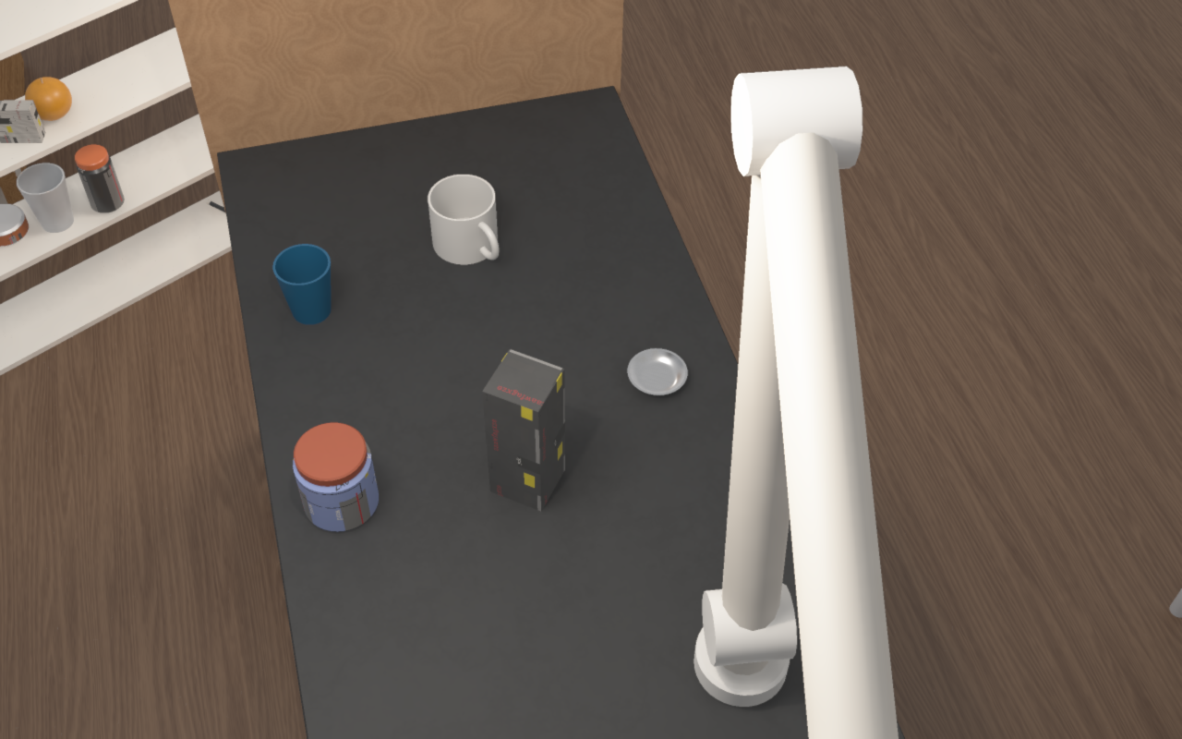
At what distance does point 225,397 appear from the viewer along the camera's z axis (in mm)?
2584

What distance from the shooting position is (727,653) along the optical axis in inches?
55.19

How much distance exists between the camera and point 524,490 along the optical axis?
1.614 meters

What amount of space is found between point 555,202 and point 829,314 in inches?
40.60

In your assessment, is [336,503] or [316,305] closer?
[336,503]

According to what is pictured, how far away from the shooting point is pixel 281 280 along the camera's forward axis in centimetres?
174.3

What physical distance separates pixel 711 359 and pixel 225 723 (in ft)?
3.317

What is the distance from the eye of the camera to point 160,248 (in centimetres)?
281.3

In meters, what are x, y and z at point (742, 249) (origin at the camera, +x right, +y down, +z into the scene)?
(0.317, -0.249, 2.848)

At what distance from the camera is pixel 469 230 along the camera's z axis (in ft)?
6.033

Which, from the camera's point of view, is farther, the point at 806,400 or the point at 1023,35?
the point at 1023,35

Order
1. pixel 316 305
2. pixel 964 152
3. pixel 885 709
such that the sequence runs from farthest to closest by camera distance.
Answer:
pixel 964 152
pixel 316 305
pixel 885 709

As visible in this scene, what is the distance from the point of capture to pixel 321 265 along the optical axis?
1.797 m

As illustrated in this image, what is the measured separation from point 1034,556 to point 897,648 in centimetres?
32.0

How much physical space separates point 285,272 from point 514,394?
0.462m

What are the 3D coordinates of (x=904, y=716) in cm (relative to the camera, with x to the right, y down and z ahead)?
(50.3, 55.6, 219.1)

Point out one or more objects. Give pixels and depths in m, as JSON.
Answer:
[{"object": "jar", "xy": [335, 477], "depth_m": 1.531}, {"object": "mug", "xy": [464, 233], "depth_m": 1.841}]

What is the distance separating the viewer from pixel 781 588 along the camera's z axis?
1.427 meters
